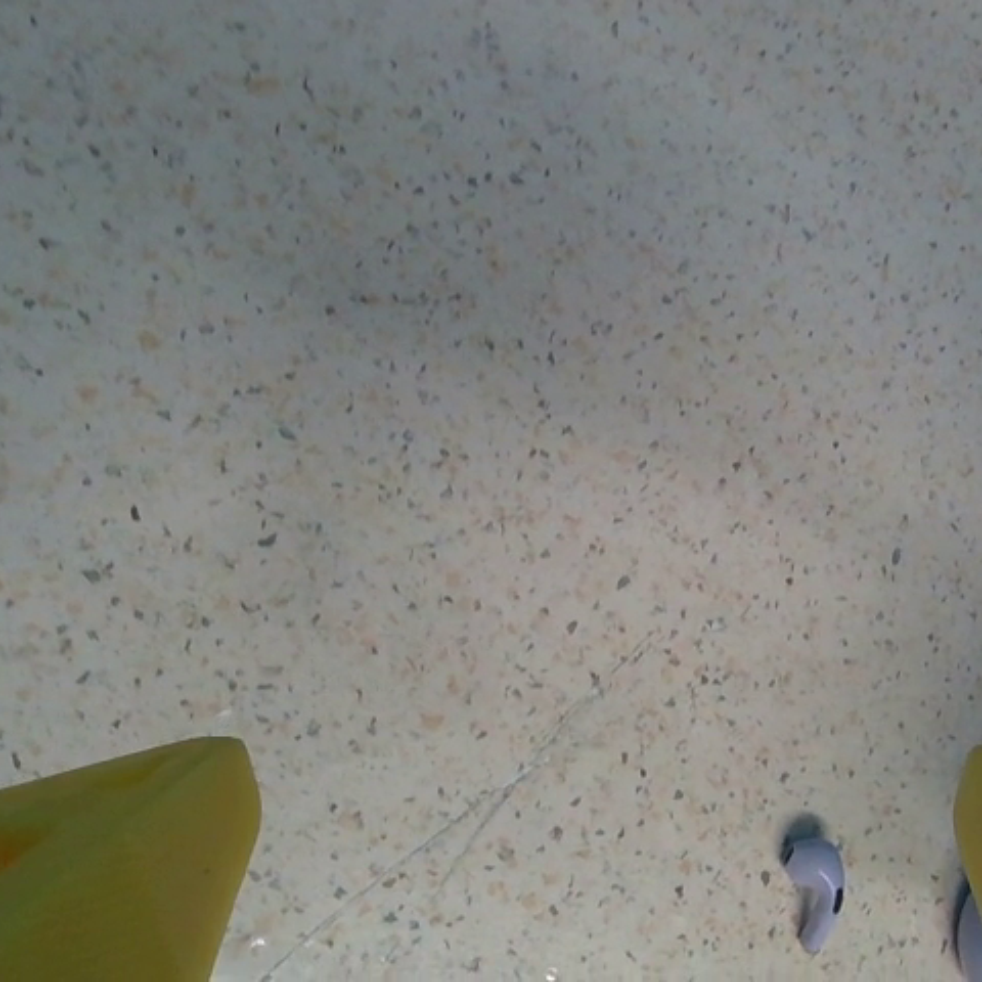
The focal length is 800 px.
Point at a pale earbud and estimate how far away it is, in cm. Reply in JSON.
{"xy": [815, 880], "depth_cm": 22.7}
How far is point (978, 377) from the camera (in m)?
0.272
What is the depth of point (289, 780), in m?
0.186
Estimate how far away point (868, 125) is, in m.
0.261
